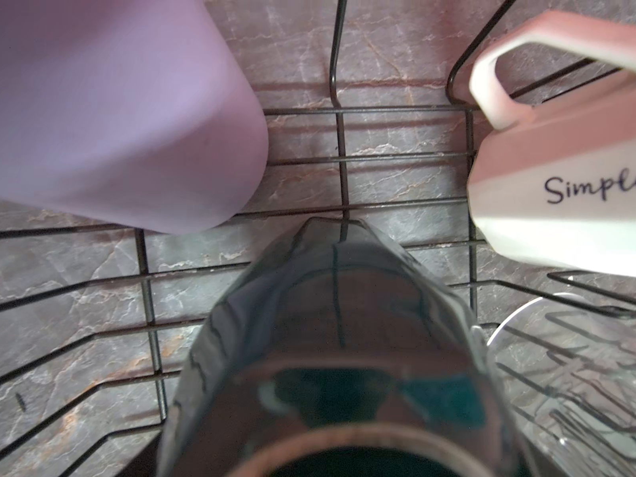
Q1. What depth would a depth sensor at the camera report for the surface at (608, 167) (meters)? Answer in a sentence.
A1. The surface at (608, 167) has a depth from the camera of 0.085m.

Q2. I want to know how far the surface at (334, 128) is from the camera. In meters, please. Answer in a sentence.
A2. Relative to the camera, the surface at (334, 128) sits at a depth of 0.171m.

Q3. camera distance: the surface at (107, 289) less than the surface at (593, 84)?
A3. nope

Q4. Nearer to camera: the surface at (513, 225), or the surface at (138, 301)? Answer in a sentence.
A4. Of the surface at (138, 301) and the surface at (513, 225), the one nearer the lens is the surface at (513, 225).

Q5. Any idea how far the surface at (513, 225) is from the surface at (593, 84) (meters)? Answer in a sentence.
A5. Taking depth into account, the surface at (513, 225) and the surface at (593, 84) are 0.060m apart.

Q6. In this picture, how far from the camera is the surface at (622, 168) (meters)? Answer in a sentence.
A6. The distance between the lens and the surface at (622, 168) is 0.082m.

